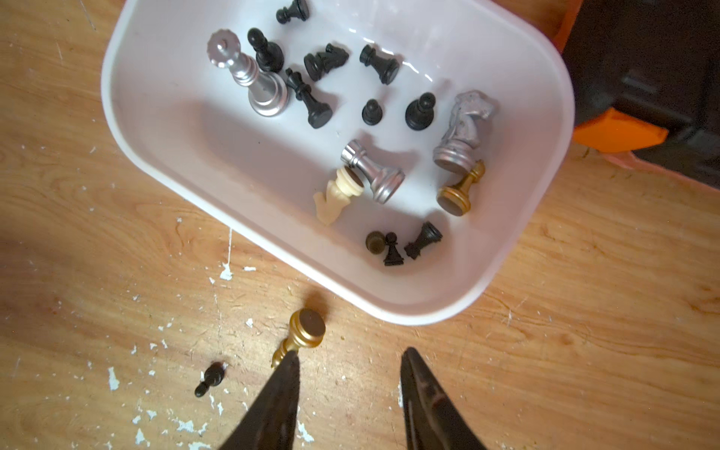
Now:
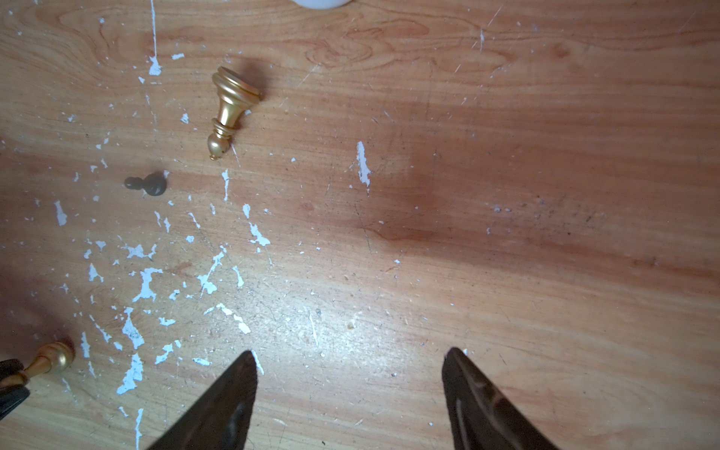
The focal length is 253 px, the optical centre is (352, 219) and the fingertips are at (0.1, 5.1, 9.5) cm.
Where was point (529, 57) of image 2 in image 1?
[542, 339]
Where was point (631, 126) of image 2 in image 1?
[608, 405]
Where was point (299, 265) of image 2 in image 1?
out of view
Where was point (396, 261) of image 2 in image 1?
out of view
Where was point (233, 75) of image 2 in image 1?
[304, 329]
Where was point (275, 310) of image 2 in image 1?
out of view
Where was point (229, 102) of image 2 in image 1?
[300, 345]
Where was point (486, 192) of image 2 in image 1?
[497, 432]
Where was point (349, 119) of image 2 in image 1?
[395, 355]
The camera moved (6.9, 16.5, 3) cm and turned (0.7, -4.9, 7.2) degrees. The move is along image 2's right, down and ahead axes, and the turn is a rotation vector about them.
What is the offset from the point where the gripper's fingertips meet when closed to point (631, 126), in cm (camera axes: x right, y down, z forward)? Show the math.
In image 1: (608, 405)
Lens distortion: small, but non-square pixels can throw off triangulation
Depth by eye ≈ 15.1 cm
Right of the camera ≈ 16.7 cm
Down from the camera ≈ -5.2 cm
From the fingertips = (right, down, depth) - fingertips = (16.7, -5.2, 15.1) - (0.1, 5.1, 9.5) = (16.6, -10.3, 5.6) cm
Between the fingers? no
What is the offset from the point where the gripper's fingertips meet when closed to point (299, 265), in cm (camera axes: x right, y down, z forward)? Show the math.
In image 1: out of view, so can't triangulate
Depth by eye ≈ 18.4 cm
Right of the camera ≈ -3.8 cm
Down from the camera ≈ 3.1 cm
From the fingertips = (right, down, depth) - fingertips = (-3.8, 3.1, 18.4) - (0.1, 5.1, 9.5) = (-3.9, -2.0, 8.9) cm
Between the fingers? no
